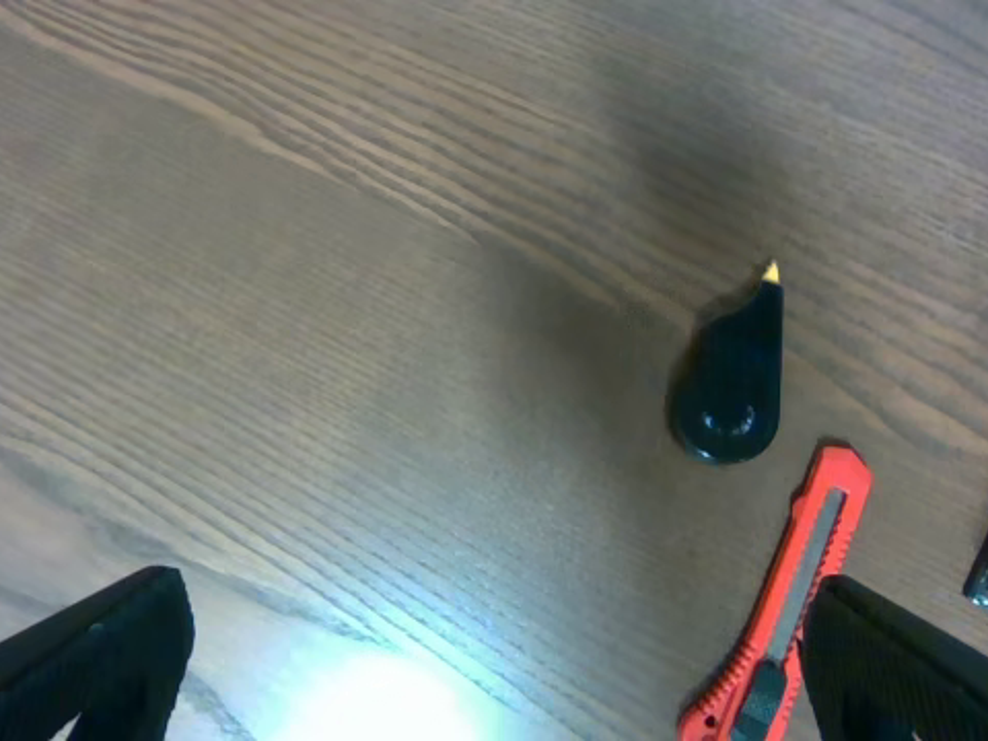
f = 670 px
* **the orange box cutter @ (x=742, y=711) depth (metres):** 0.270
* **left/right shift for the orange box cutter @ (x=742, y=711) (metres; positive means right):** 0.102
* **required vertical fingertip shift to the orange box cutter @ (x=742, y=711), wrist frame (metres; count up as positive):** -0.170
